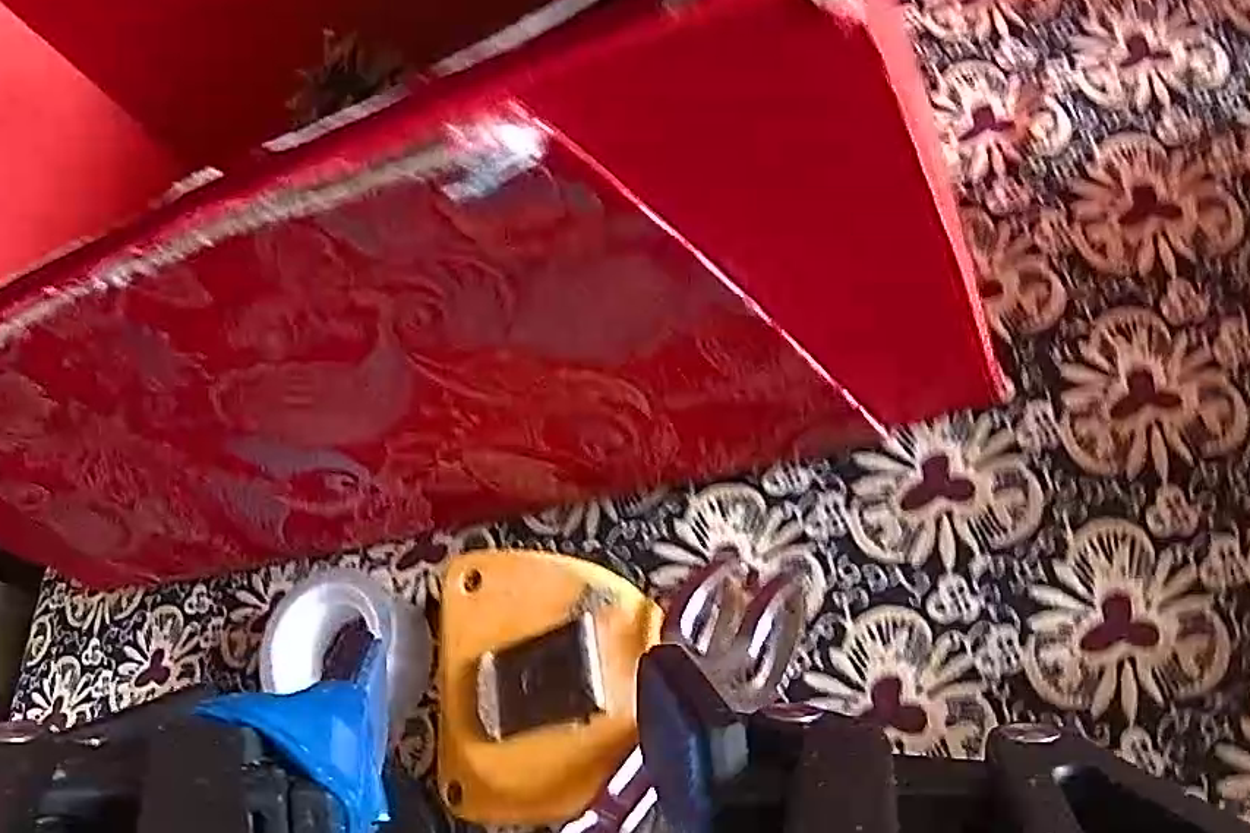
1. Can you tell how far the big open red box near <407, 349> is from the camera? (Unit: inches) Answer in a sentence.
The camera's distance to the big open red box near <407, 349> comes out to 8.2 inches.
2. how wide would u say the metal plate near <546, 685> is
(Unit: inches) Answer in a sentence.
The real width of the metal plate near <546, 685> is roughly 0.8 inches.
